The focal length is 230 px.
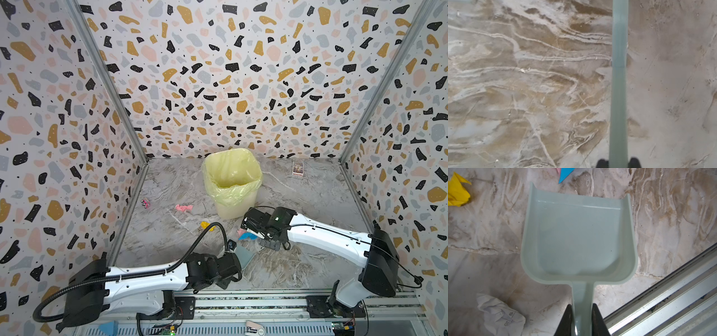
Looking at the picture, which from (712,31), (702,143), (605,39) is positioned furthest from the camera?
(702,143)

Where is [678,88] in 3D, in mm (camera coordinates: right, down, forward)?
(123, 6, 279)

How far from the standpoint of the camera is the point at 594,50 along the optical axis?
8.34 inches

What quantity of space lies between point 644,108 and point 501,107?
0.16m

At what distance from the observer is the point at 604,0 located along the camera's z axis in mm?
188

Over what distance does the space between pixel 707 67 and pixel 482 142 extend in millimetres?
261

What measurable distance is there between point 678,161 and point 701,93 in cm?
11.9

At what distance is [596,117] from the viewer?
25.6cm

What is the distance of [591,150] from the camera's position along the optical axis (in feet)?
0.92

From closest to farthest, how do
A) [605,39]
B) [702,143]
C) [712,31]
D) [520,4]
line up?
1. [520,4]
2. [605,39]
3. [712,31]
4. [702,143]

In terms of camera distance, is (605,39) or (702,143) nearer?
(605,39)

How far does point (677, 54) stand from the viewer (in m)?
0.25

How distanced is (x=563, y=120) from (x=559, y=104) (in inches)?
0.79

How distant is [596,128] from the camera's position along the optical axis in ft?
0.87

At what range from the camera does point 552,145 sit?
257 millimetres

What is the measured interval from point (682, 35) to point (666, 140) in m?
0.15

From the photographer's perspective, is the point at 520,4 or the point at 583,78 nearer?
the point at 520,4

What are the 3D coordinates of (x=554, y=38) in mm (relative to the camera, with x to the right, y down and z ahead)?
(-23, -37, 194)

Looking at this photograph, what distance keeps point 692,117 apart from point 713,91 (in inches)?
1.82

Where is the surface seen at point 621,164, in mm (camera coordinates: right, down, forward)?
(15, 27, 89)

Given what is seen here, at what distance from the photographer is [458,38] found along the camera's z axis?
17.4cm

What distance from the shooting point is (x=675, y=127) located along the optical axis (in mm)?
318
